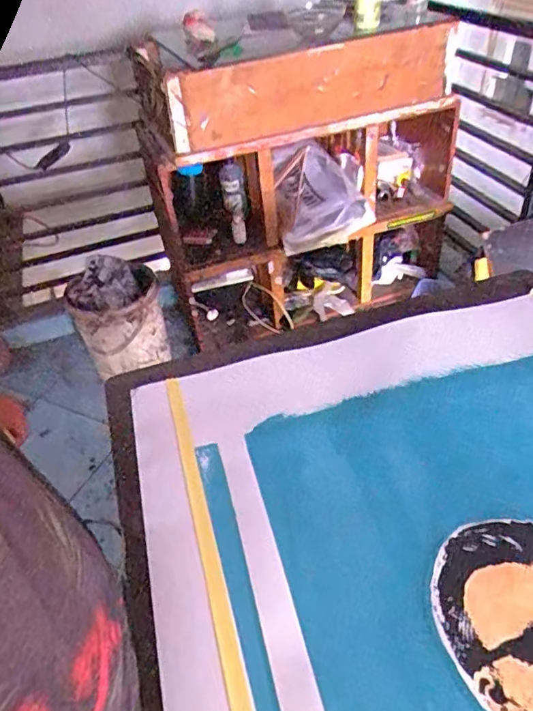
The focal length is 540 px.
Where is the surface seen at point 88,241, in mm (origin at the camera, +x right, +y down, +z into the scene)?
(-842, -539, 2559)

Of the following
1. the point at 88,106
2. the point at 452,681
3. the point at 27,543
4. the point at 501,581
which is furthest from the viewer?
the point at 88,106

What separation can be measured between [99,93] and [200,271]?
0.763 metres

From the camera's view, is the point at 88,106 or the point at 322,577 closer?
the point at 322,577

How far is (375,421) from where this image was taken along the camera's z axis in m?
0.776

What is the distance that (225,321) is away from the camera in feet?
6.723

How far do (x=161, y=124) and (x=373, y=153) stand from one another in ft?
2.463

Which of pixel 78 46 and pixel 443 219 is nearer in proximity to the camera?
pixel 78 46

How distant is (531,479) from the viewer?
685mm

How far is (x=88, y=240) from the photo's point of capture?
2.559 m

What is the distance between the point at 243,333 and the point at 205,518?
1414mm

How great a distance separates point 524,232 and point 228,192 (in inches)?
36.92

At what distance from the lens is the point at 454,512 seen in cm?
65.1

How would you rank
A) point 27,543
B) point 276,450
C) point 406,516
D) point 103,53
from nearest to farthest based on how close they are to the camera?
point 27,543 < point 406,516 < point 276,450 < point 103,53

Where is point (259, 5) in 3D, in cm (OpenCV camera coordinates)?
(-2.3, -112.6, 174.7)

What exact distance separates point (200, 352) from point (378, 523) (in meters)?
1.453

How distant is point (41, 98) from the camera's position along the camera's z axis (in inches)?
78.96

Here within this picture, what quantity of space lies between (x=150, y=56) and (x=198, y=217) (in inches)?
20.10

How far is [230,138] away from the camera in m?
1.410

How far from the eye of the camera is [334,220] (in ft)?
5.969

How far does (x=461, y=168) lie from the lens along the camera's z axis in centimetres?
203.7

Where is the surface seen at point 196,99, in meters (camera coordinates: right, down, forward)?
(-0.179, -0.654, 1.388)
